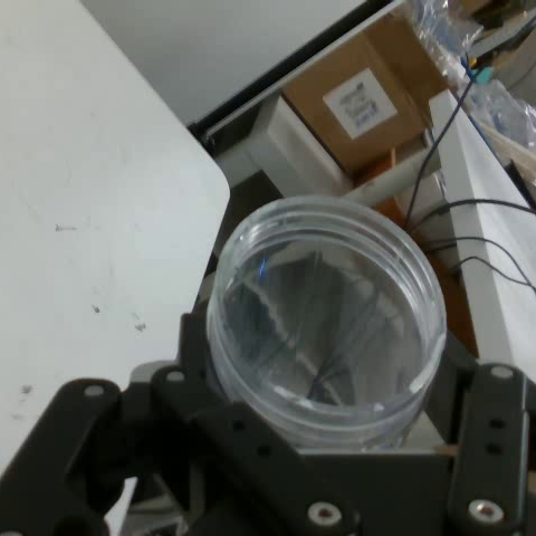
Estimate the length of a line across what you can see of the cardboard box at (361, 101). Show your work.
True size ≈ 23.5 cm
Opposite edges: (315, 133), (428, 56)
Size in pixels = √((428 − 315)² + (133 − 56)²) = 137 px
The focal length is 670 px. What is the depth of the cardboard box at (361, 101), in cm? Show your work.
Depth = focal length × true size ÷ size in pixels = 670 × 23.5 ÷ 137 = 114.9 cm
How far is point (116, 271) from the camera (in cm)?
55.9
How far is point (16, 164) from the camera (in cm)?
52.2
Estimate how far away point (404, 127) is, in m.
1.24
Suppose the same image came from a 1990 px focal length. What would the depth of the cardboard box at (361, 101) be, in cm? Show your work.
Depth = focal length × true size ÷ size in pixels = 1990 × 23.5 ÷ 137 = 341.4 cm
